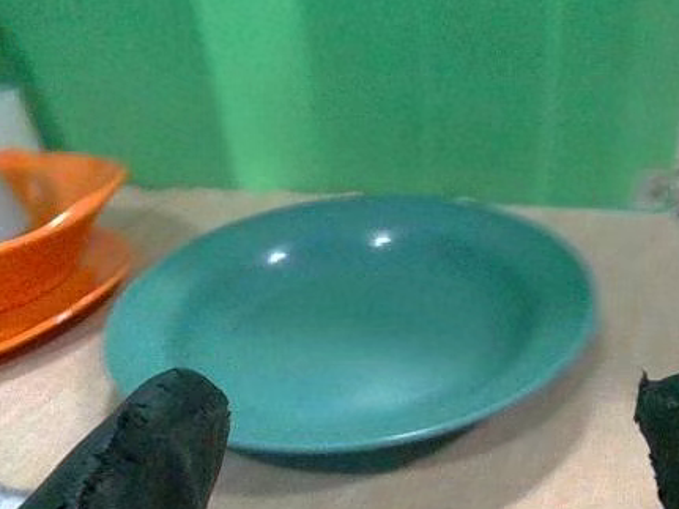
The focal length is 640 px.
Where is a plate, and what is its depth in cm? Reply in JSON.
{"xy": [353, 322], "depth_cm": 31.9}
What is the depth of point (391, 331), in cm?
30.9
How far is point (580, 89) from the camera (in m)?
0.38
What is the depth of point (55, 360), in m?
0.32
